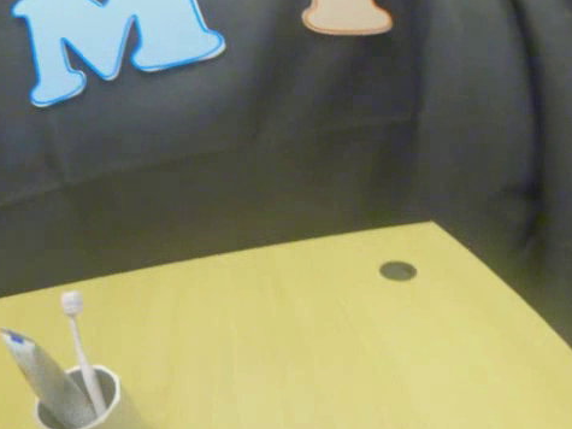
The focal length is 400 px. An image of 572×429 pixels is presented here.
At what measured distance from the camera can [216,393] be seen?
35.4 cm

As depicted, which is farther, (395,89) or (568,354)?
(395,89)

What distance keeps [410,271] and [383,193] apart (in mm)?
225

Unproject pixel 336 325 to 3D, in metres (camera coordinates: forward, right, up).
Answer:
(0.445, 0.063, -0.148)

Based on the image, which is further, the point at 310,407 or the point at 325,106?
the point at 325,106

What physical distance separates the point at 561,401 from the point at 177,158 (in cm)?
68.0

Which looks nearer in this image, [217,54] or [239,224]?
[217,54]

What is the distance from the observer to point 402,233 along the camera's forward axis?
2.216 feet

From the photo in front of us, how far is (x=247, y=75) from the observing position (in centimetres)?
62.6

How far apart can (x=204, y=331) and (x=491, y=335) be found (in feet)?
1.175

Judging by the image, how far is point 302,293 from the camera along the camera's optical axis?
1.710 ft

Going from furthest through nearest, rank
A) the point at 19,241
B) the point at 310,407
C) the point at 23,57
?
the point at 19,241 > the point at 23,57 > the point at 310,407

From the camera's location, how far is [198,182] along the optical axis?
0.674 meters

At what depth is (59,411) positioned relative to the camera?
21.6 cm

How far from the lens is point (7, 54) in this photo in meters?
0.544

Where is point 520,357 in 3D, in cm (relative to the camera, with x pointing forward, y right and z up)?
(35.1, 27.1, -15.8)

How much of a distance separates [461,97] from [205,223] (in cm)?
54.6

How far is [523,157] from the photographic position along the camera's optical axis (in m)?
0.615

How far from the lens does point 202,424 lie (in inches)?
12.29

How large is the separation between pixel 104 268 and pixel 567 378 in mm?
784

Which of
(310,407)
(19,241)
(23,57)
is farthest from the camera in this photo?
(19,241)

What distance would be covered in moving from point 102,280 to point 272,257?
30.4cm

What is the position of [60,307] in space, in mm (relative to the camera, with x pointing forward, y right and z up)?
(543, -370, -157)
